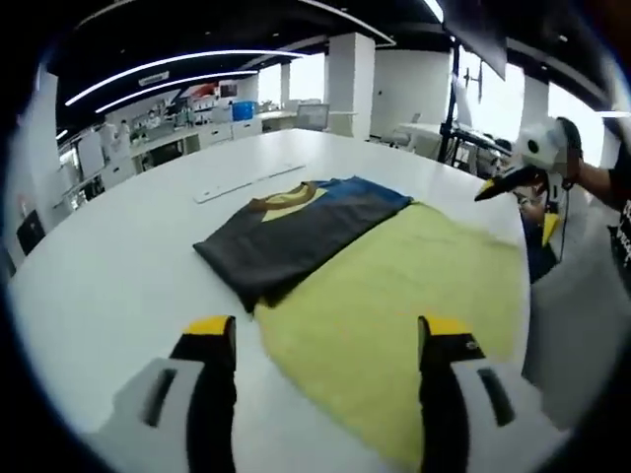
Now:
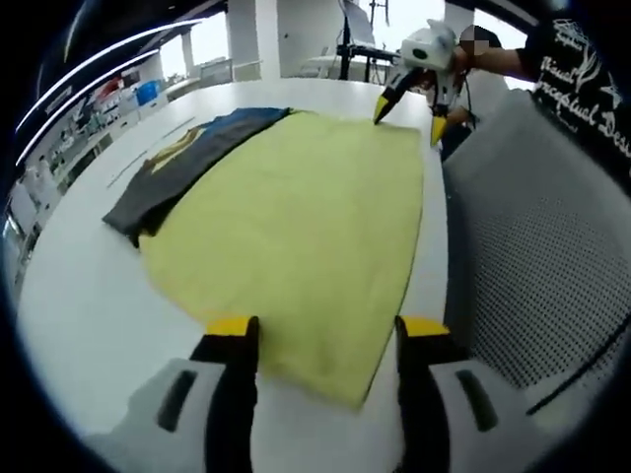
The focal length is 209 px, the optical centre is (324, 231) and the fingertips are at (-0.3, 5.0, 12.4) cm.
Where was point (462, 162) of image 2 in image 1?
[545, 294]
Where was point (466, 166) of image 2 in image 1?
[547, 297]
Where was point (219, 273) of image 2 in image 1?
[356, 378]
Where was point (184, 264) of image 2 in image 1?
[316, 358]
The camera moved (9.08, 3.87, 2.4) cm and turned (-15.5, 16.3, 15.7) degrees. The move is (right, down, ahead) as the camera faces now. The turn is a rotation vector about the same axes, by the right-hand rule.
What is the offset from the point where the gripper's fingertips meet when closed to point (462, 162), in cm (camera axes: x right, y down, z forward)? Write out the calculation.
Same point in image 1: (545, 294)
Lens distortion: too large to triangulate
Depth ≈ 21.6 cm
Right of the camera ≈ 17.9 cm
Down from the camera ≈ -9.1 cm
Offset = (right, down, depth) − fingertips = (17.9, -9.1, 21.6) − (-0.3, 5.0, 12.4) = (18.2, -14.1, 9.2) cm
Between the fingers? no
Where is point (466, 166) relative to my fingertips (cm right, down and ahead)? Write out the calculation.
Same point in image 1: (547, 297)
Lens distortion: too large to triangulate
Depth ≈ 20.6 cm
Right of the camera ≈ 17.7 cm
Down from the camera ≈ -8.2 cm
Offset = (right, down, depth) − fingertips = (17.7, -8.2, 20.6) − (-0.3, 5.0, 12.4) = (18.0, -13.2, 8.2) cm
Between the fingers? no
